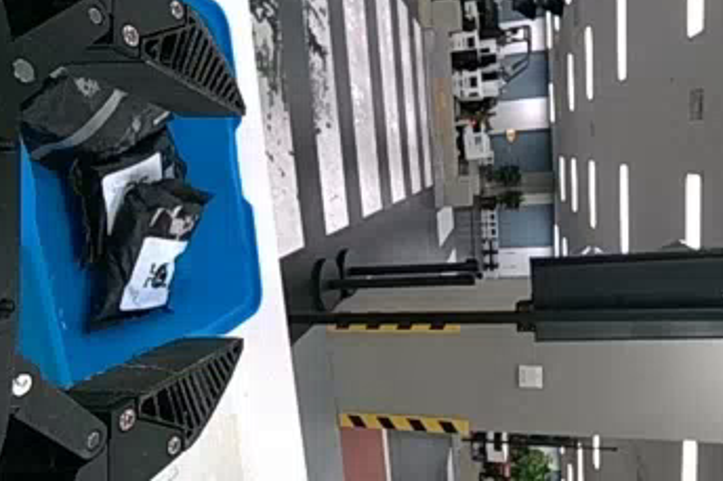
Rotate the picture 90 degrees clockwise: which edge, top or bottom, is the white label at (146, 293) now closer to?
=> Top
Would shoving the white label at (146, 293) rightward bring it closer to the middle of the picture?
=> Yes
